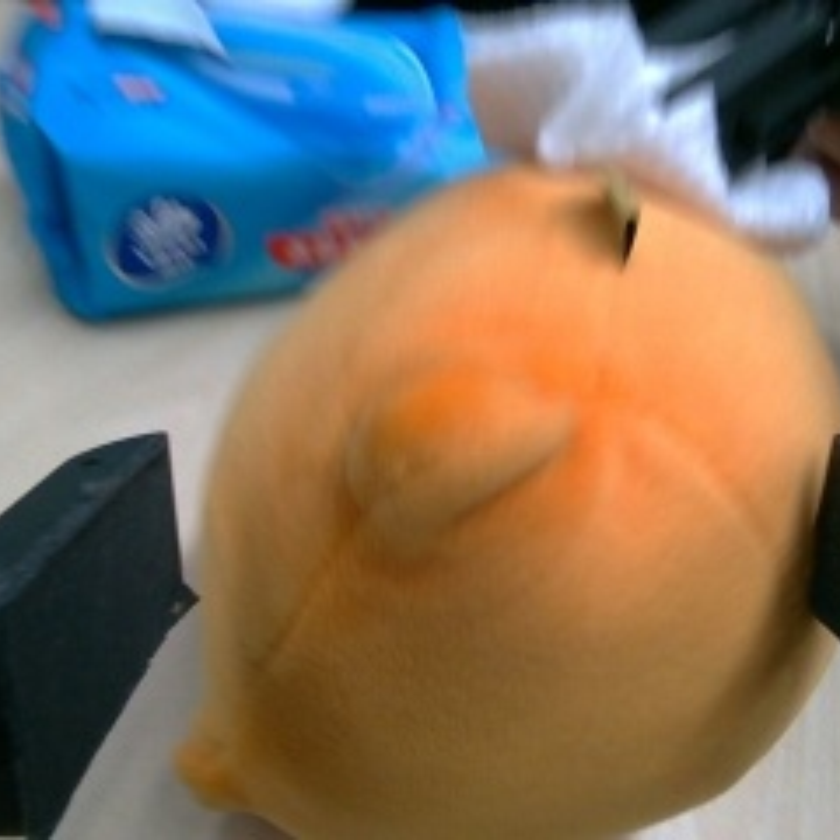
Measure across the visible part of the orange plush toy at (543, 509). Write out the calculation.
Real span: about 7.3 cm
Edge pixels: (209, 494), (810, 521)
Apparent span = sqrt((810 - 209)^2 + (521 - 494)^2) = 602 px
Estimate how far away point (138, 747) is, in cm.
15.7
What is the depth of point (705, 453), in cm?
8.6
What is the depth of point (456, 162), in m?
0.263
